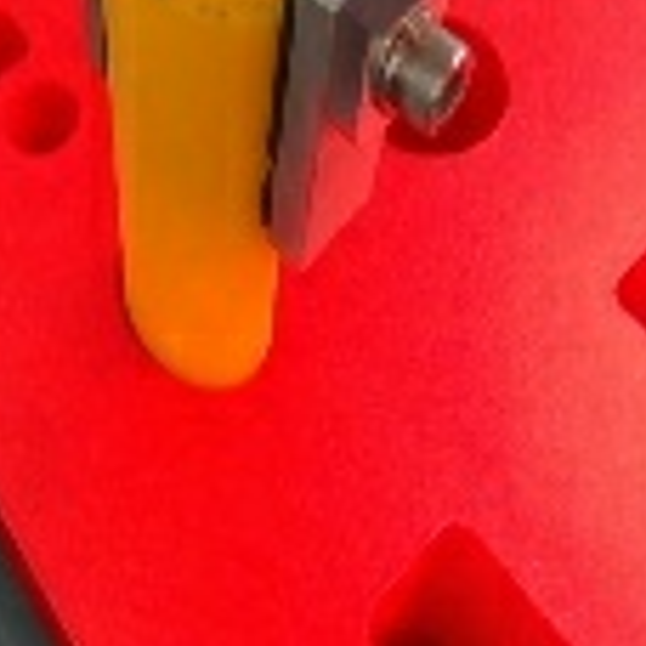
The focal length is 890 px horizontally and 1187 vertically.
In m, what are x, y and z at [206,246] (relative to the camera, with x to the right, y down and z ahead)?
(-0.019, -0.009, 0.140)

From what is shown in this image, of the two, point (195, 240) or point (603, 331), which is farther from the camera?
point (603, 331)

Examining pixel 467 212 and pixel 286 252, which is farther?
pixel 467 212

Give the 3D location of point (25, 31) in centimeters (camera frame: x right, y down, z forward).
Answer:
(-7.3, -5.4, 20.8)

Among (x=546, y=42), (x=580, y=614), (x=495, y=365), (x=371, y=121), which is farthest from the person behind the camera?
(x=546, y=42)

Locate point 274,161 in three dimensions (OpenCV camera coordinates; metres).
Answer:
(-0.007, -0.018, 0.130)

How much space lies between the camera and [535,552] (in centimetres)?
15.6

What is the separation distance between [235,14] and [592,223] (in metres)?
0.101

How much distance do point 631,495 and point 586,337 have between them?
25 mm

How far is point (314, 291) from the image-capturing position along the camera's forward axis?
177mm

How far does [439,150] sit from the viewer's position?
0.233 meters

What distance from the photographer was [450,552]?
162 millimetres

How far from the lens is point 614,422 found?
6.63 inches

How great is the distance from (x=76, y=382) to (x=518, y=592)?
8.3 centimetres

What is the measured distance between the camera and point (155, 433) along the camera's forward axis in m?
0.161

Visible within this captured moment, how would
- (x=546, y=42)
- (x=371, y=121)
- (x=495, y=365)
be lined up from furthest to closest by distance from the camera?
(x=546, y=42)
(x=495, y=365)
(x=371, y=121)

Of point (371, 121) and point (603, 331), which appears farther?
point (603, 331)

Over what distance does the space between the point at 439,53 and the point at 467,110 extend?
115 millimetres

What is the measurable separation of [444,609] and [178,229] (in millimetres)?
77

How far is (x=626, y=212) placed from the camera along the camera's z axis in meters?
0.191

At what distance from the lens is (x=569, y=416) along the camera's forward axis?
168mm

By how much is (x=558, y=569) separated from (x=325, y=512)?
38 millimetres

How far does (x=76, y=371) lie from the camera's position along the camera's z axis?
16.6 centimetres
